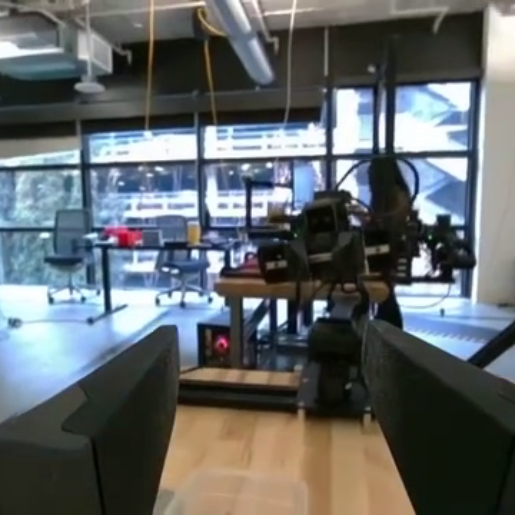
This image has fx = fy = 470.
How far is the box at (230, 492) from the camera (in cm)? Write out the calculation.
True size ≈ 16.2 cm
Endpoints: (176, 492), (306, 492)
Size in the image = 306 - 176 = 130 px
Distance from the camera = focal length · true size / size in the image = 470 · 16.2 / 130 = 58.6 cm
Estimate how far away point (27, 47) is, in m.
4.490
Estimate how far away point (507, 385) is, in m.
0.070
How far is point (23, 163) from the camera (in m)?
5.239
